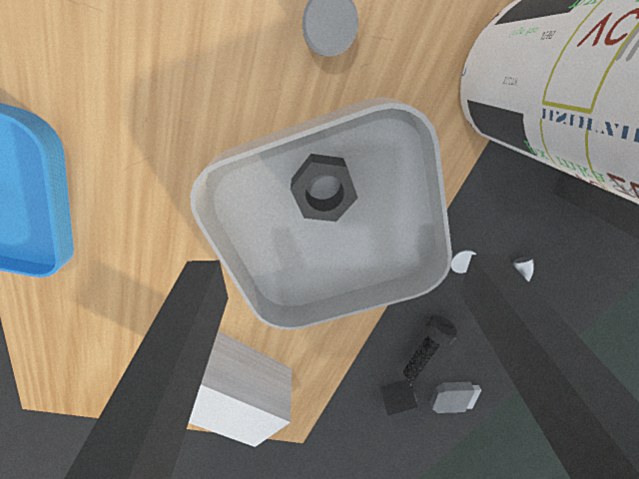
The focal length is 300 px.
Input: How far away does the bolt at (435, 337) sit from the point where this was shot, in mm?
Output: 227
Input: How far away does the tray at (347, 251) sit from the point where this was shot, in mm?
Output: 203
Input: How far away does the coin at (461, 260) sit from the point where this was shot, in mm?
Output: 213
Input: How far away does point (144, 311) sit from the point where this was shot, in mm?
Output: 225
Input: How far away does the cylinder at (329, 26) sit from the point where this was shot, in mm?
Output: 122
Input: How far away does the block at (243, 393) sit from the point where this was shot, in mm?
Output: 216
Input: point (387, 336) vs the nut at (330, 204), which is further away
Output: point (387, 336)
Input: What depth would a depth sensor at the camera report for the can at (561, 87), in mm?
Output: 92
